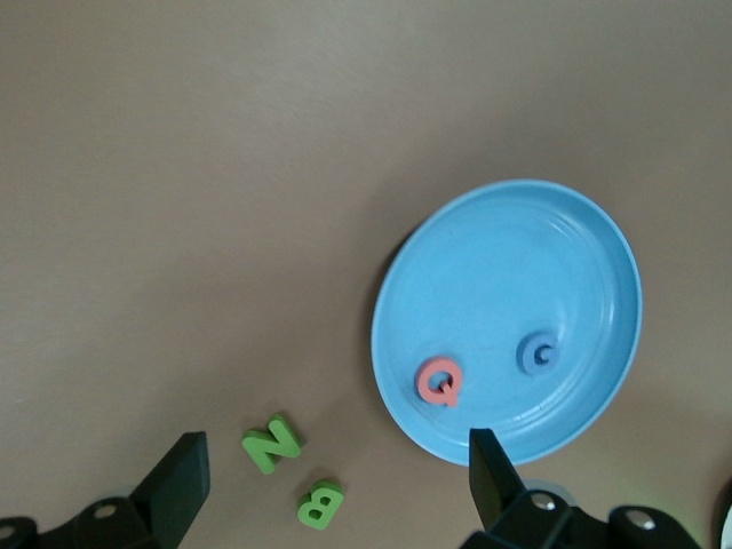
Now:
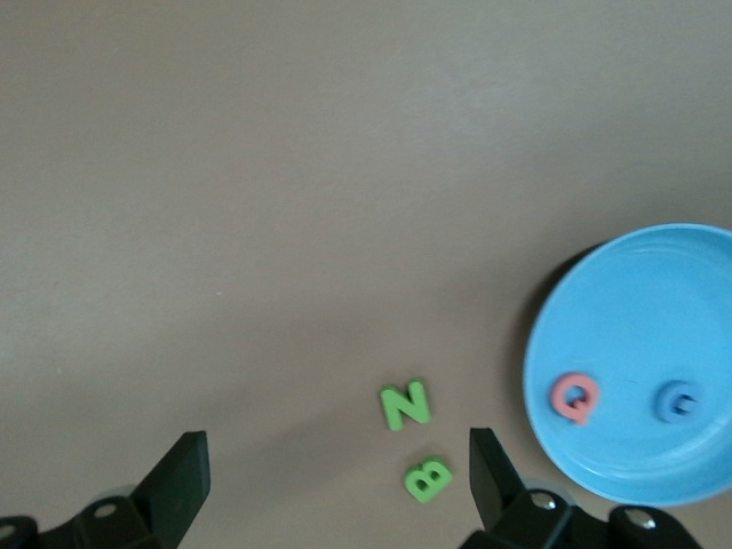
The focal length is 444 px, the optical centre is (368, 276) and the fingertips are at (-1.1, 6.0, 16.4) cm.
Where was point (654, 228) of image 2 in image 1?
[474, 192]
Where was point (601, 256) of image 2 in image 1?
[428, 233]
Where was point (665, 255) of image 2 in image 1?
[491, 215]
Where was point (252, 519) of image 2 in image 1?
out of view
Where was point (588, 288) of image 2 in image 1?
[424, 270]
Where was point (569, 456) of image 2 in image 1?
[447, 439]
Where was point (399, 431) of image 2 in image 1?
[274, 472]
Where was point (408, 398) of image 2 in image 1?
[272, 438]
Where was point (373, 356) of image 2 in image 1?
[222, 407]
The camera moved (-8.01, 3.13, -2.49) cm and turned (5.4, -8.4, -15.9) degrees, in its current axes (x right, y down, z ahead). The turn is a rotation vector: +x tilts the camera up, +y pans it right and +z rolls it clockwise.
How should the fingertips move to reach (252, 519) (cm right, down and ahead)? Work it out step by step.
Same point in image 1: out of view, so can't triangulate
Depth by eye ≈ 32.8 cm
Right of the camera ≈ -8.7 cm
Down from the camera ≈ 18.2 cm
From the fingertips = (right, down, depth) − fingertips = (-8.7, 18.2, 32.8) − (-1.1, 6.0, 16.4) = (-7.6, 12.2, 16.4) cm
Between the fingers? no
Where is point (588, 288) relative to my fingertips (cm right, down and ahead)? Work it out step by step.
Same point in image 1: (424, 270)
Lens distortion: small
With the camera's turn undone = (424, 270) rotated by (-5.4, 8.4, 15.9) degrees = (485, 337)
Shift in x = 485 − 588 = -103 px
Pixels from centre = 485 − 368 = 117 px
Depth = (focal length × move right − pixels from centre × move ahead) / shift = (444 × (-8.01) − 117 × (-2.49)) / (-103) = (-3556.44 − (-291.33)) / (-103) = -3265.11 / (-103) = 31.7 cm
Right of the camera = (x − centre x) × depth / focal length = (588 − 368) × 31.7 / 444 = 15.7 cm
Down from the camera = (y − centre y) × depth / focal length = (288 − 276) × 31.7 / 444 = 0.9 cm
From the fingertips = (right, down, depth) − fingertips = (15.7, 0.9, 31.7) − (-1.1, 6.0, 16.4) = (16.8, -5.1, 15.3) cm
Between the fingers? no
